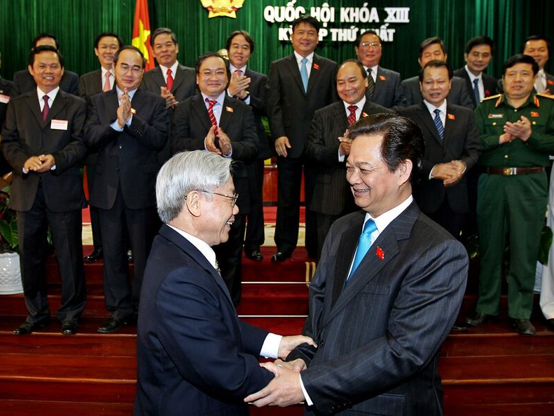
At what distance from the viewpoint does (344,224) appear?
2.24 m

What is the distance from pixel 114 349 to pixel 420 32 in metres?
7.42

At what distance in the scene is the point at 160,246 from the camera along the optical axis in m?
1.95

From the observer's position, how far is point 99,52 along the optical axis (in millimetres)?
5598

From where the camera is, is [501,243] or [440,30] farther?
[440,30]

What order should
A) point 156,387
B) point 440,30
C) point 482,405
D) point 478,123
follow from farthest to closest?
point 440,30, point 478,123, point 482,405, point 156,387

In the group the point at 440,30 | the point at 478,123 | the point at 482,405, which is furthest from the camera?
the point at 440,30

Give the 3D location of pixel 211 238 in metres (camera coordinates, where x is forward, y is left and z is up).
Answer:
(2.03, 0.20, -0.09)

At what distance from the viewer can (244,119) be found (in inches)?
177

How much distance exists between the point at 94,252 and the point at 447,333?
3802 mm

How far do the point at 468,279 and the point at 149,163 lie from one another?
249 centimetres

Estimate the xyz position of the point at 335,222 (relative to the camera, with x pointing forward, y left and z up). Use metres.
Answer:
(2.31, -0.21, -0.05)

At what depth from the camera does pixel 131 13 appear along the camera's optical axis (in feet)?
32.5

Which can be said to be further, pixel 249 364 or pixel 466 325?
pixel 466 325

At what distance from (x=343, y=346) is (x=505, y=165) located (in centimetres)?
281

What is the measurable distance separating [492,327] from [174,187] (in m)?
3.11

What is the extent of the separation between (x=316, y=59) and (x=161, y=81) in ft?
4.08

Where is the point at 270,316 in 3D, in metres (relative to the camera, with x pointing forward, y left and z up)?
(4.63, 0.04, -0.77)

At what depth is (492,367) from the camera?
13.1 feet

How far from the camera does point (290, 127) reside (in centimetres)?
502

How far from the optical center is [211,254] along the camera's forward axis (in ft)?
6.68

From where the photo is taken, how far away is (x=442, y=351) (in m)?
4.16

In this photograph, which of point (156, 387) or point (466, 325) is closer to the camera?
point (156, 387)
